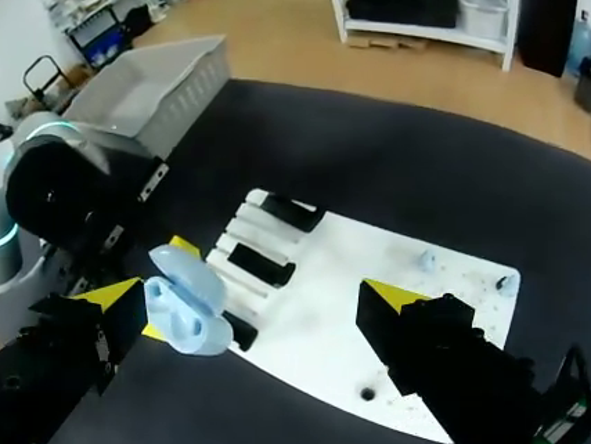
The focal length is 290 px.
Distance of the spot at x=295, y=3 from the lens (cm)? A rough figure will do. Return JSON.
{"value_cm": 222}
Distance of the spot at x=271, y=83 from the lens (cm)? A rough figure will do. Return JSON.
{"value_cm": 43}
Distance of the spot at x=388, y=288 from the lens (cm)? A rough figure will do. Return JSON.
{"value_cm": 10}
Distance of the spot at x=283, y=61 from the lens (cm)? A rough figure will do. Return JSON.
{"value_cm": 173}
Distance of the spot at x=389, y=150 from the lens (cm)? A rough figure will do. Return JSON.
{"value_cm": 31}
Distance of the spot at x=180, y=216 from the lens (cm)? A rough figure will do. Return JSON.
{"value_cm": 34}
